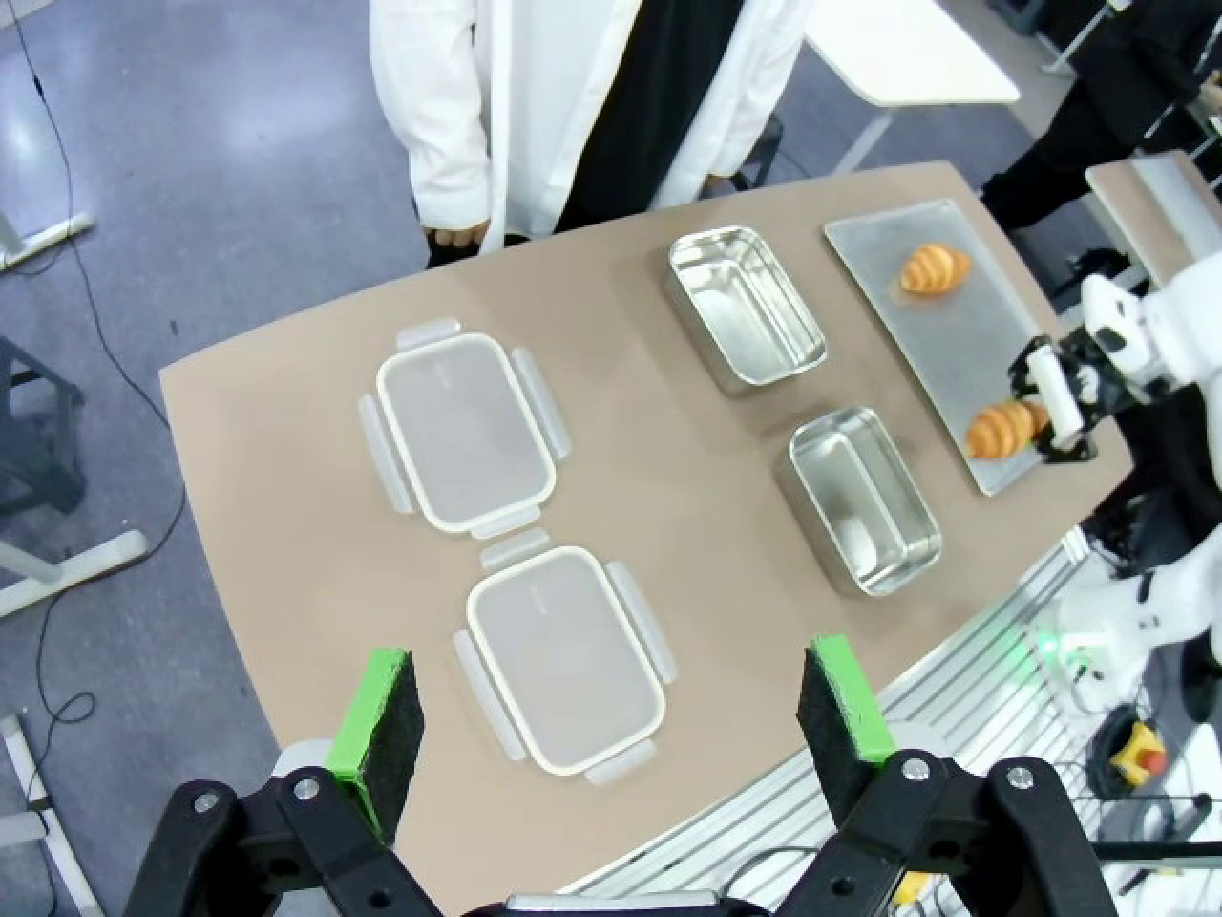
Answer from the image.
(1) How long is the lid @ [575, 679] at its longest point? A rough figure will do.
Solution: 191mm
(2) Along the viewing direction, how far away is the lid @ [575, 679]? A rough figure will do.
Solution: 589mm
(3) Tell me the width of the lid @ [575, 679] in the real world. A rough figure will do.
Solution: 132mm
